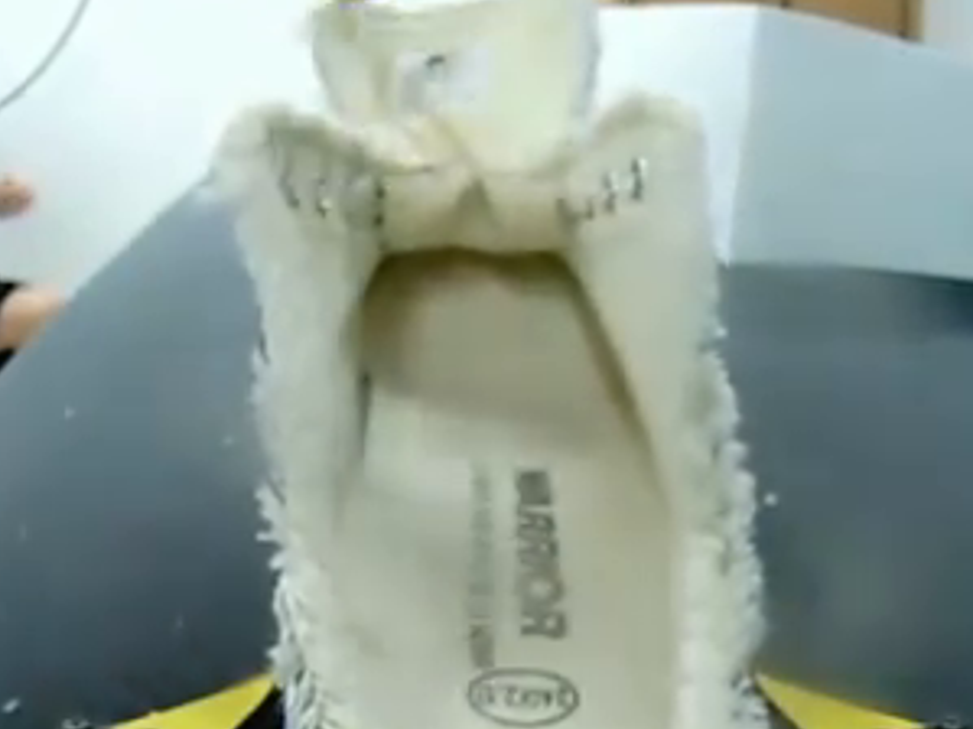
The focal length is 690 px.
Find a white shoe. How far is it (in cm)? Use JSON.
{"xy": [509, 483], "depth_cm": 13.8}
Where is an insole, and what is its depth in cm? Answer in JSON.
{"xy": [502, 580], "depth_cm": 12.2}
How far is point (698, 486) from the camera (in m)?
0.106
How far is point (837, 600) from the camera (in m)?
0.154
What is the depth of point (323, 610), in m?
0.101
